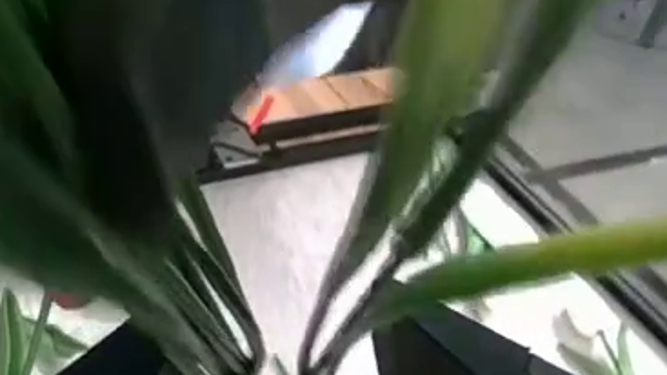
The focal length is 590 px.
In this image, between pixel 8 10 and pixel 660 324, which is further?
pixel 660 324

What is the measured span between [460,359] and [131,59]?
0.173ft

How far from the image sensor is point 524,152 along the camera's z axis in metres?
2.40

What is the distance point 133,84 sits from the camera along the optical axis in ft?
0.18

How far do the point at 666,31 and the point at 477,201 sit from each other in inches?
127.35

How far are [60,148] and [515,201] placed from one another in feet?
2.50

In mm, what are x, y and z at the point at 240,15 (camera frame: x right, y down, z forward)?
(-10, -18, 63)

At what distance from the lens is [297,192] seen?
2.424ft

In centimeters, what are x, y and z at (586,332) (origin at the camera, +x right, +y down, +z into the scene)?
(24.5, 14.3, 61.8)

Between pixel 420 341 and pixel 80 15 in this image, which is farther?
pixel 420 341

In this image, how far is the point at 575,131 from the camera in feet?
8.44

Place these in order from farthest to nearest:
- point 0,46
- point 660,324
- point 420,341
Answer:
1. point 660,324
2. point 420,341
3. point 0,46

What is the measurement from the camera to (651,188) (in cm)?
234.2

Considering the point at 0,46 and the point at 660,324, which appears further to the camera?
the point at 660,324

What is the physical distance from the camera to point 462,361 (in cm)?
7.6

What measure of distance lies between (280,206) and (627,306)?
386 millimetres

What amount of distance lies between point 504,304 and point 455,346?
0.60 m

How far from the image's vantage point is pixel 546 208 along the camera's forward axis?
0.76 metres

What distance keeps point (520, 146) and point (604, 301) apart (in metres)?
1.84

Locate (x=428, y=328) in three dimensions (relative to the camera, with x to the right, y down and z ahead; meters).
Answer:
(0.013, 0.020, 0.086)

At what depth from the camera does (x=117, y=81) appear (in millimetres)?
56

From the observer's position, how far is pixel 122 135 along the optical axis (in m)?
0.06

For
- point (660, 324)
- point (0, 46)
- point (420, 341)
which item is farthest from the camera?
point (660, 324)
